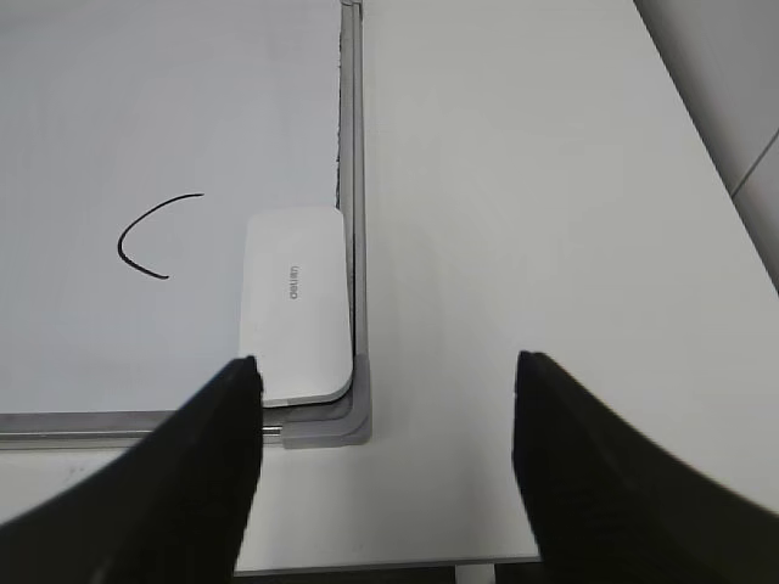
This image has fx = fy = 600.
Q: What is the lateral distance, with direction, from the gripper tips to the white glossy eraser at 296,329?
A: left: 4.8 cm
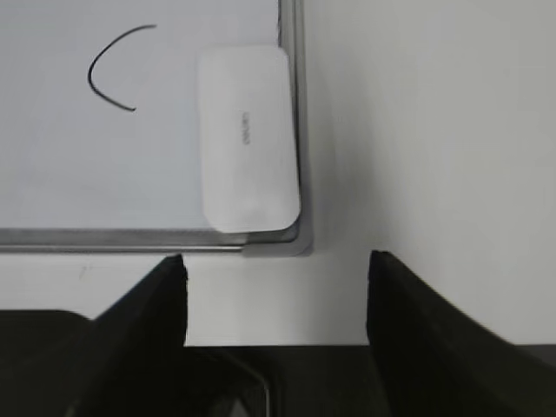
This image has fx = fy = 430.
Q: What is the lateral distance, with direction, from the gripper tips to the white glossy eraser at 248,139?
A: left: 1.5 cm
